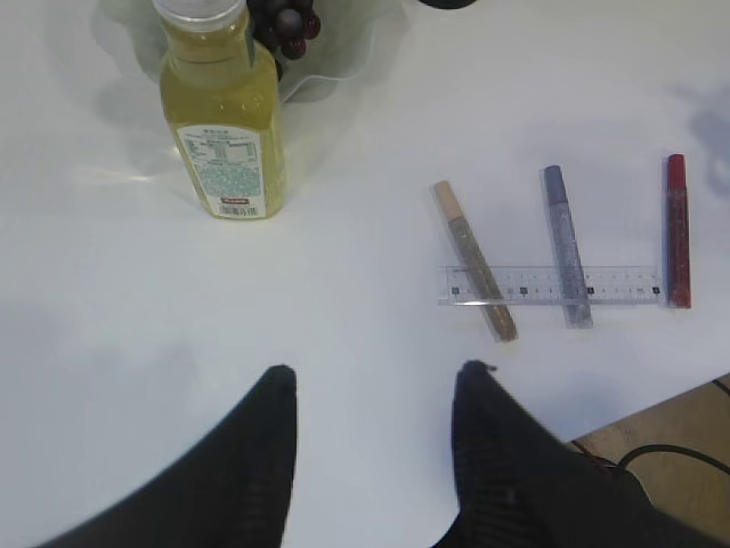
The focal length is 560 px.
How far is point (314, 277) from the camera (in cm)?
40.4
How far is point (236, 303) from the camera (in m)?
0.392
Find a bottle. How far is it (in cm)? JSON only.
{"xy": [219, 88], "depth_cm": 28.2}
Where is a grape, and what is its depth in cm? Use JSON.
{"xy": [294, 48], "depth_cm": 41.6}
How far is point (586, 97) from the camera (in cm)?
48.4
